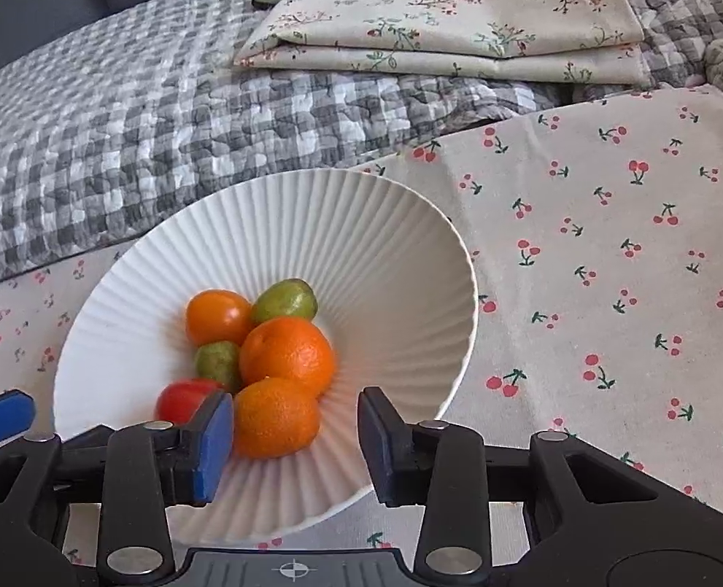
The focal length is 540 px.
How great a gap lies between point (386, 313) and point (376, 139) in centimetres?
14.3

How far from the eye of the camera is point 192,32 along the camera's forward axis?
0.527 metres

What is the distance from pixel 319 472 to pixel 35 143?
15.86 inches

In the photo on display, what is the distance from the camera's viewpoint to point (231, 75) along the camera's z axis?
1.330 feet

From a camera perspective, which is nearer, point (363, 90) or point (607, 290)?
point (607, 290)

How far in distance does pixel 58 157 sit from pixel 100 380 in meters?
0.239

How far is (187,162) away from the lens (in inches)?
14.55

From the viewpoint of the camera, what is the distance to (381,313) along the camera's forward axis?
0.261 meters

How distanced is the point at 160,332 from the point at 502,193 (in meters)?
0.212

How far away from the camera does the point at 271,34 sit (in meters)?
0.365

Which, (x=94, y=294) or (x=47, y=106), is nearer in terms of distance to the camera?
(x=94, y=294)

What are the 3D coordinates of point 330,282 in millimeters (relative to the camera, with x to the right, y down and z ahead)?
(-16, -6, 288)

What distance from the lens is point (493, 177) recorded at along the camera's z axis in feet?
1.030

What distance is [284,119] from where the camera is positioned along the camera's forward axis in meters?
0.365

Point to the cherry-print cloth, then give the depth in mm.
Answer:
(659, 277), 247 mm

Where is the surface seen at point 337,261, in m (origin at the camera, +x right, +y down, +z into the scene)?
(-0.013, -0.017, 0.290)

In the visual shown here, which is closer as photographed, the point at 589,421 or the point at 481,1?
the point at 589,421

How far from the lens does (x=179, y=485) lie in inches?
3.51
